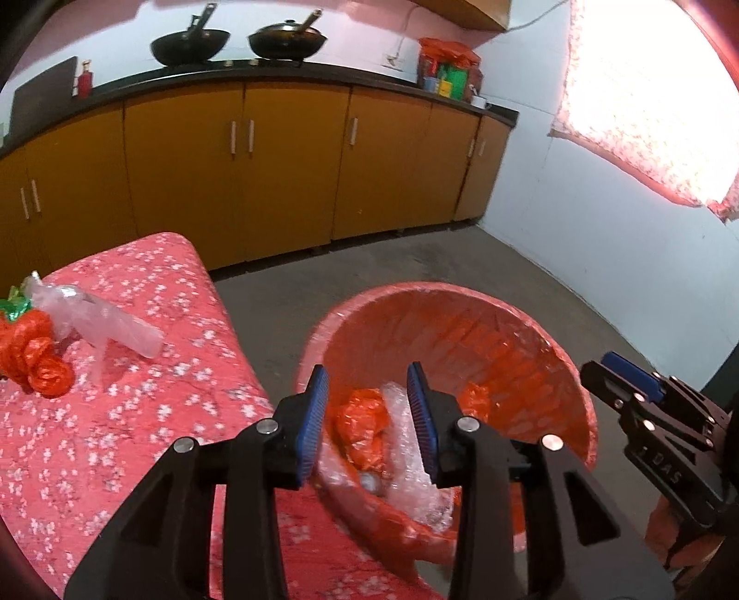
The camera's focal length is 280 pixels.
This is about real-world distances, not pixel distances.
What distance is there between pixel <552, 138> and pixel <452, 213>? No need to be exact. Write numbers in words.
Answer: Eighty-one centimetres
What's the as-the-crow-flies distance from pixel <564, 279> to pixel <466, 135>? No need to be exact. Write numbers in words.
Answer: One hundred three centimetres
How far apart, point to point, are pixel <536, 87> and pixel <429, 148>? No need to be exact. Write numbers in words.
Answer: Ninety-three centimetres
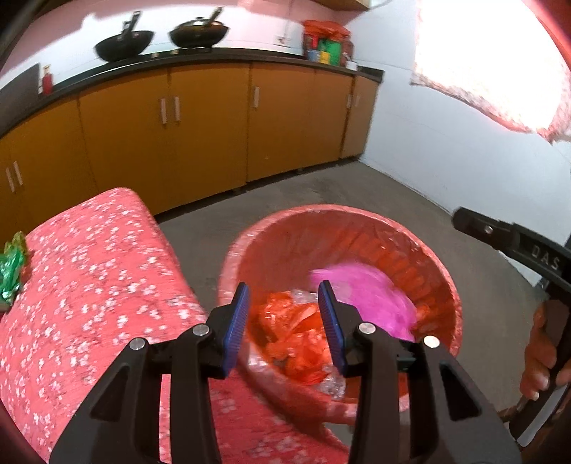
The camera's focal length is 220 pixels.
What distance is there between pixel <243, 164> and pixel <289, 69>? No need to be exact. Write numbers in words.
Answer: Fifty-seven centimetres
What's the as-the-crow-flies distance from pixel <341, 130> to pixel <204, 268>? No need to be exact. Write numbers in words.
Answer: One hundred twenty-eight centimetres
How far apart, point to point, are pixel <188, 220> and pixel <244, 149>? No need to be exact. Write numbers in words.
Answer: Forty-five centimetres
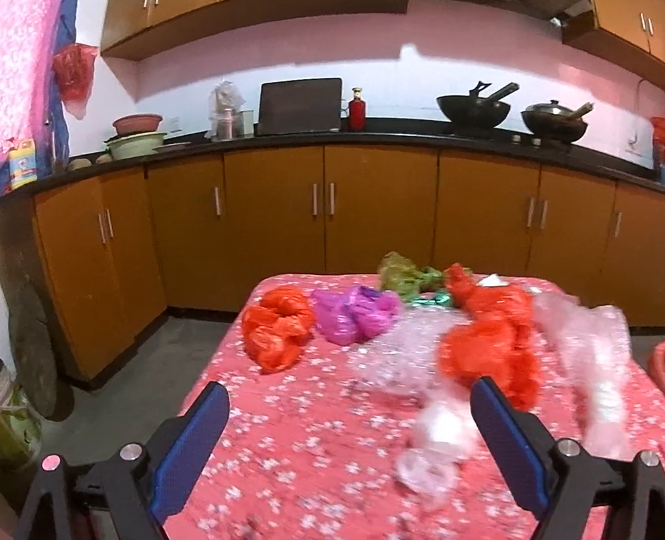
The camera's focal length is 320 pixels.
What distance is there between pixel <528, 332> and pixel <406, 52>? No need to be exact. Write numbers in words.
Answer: One hundred fifty-nine centimetres
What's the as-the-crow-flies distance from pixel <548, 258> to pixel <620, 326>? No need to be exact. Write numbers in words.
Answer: Eighty-six centimetres
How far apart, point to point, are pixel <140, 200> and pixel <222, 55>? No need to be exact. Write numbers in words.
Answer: Ninety-eight centimetres
